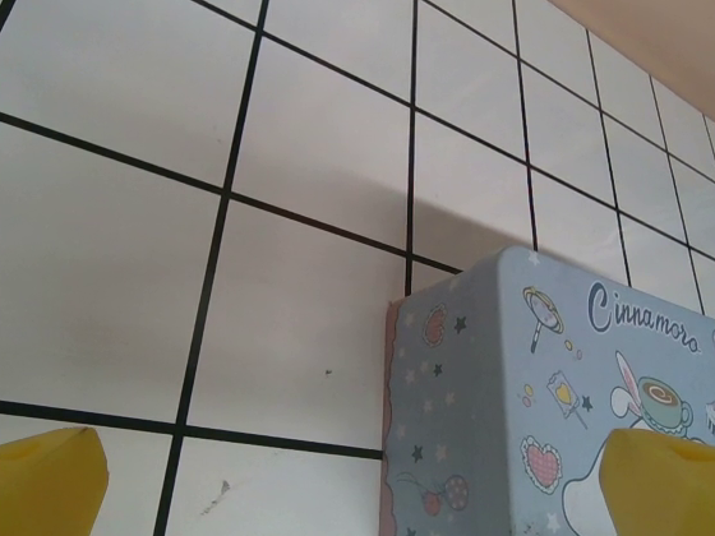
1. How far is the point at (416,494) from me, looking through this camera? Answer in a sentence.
The distance between the lens and the point at (416,494) is 19.2 cm.
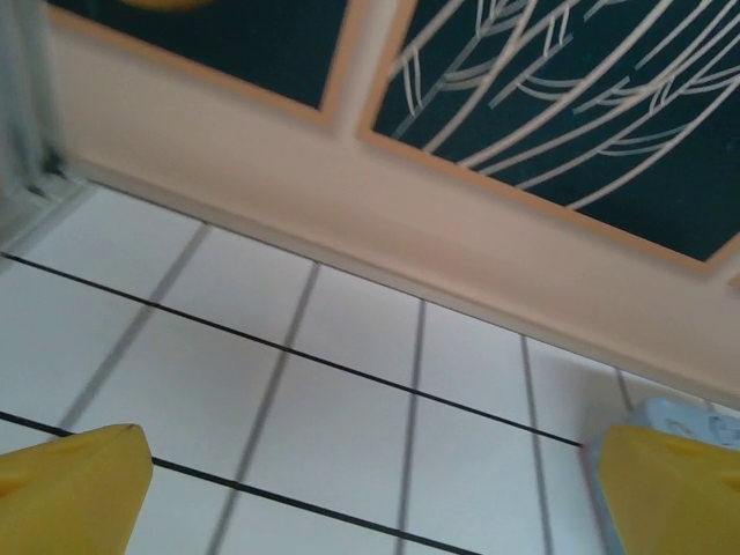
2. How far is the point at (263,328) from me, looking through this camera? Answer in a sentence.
The distance between the lens and the point at (263,328) is 33.6 cm.
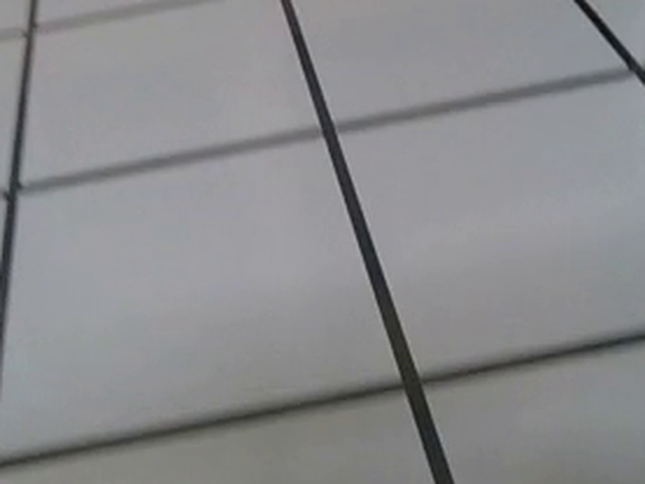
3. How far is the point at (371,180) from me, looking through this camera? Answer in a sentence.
The distance between the lens and the point at (371,180) is 26.8 cm.
